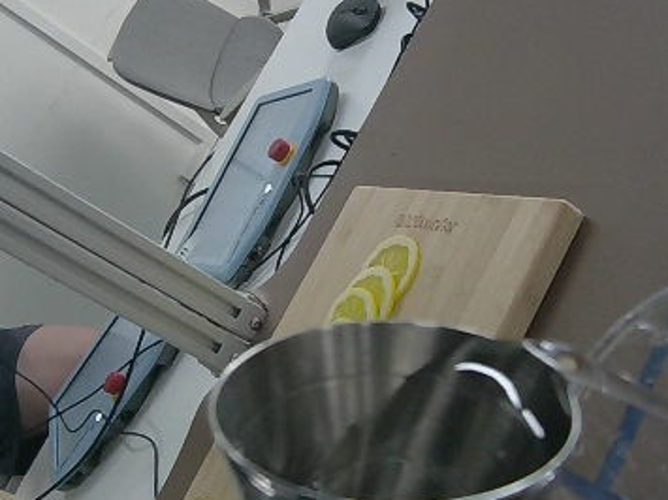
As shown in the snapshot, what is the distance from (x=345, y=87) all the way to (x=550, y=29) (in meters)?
0.55

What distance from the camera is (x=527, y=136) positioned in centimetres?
57.2

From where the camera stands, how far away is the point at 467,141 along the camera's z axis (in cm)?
62.7

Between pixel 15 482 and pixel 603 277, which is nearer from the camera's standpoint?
pixel 603 277

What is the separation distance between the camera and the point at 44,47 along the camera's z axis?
2511 mm

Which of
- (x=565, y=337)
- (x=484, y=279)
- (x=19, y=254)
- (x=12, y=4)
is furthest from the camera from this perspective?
(x=12, y=4)

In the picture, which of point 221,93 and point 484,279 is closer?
point 484,279

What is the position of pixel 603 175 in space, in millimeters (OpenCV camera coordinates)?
(151, -42, 493)

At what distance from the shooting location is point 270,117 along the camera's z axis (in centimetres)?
121.3

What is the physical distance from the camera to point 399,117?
2.395 feet

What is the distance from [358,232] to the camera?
2.116 feet

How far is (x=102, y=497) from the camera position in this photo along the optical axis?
1068 millimetres

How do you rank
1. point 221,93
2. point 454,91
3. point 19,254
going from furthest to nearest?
point 221,93 → point 454,91 → point 19,254

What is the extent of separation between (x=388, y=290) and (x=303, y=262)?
170 millimetres

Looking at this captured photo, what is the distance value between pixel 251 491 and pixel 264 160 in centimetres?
98.7

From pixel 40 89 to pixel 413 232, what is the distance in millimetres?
2180

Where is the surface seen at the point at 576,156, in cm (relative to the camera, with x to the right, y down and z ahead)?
(14.4, -5.5, 52.0)

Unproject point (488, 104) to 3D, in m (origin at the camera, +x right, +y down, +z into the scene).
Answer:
(0.111, -0.105, 0.631)

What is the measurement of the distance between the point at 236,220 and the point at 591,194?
2.223 feet

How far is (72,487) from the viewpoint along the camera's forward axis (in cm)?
116.0

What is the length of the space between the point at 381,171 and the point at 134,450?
1.797ft

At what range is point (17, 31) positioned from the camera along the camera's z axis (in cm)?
247.3

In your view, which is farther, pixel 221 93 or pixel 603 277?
pixel 221 93
